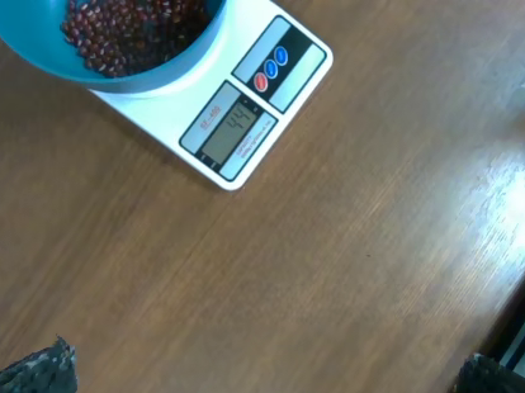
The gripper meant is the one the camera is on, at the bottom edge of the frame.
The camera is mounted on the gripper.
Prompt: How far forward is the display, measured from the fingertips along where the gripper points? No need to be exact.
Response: Close to 27 cm.

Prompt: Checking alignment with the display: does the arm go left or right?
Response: Left, as far as I can tell.

